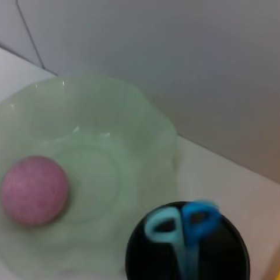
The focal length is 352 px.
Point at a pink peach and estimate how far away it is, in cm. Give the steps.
Position in the image: (34, 189)
Edges: (9, 215), (59, 166)
Size in the image = √((59 - 9)² + (215 - 166)²) = 70 px
Real size ≈ 6.4 cm
Depth = focal length · real size / size in the image = 352 · 6.4 / 70 = 32.2 cm
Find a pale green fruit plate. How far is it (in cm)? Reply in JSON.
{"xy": [134, 116], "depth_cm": 37.9}
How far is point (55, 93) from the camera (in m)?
0.40
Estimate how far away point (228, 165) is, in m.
0.39
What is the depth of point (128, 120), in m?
0.39
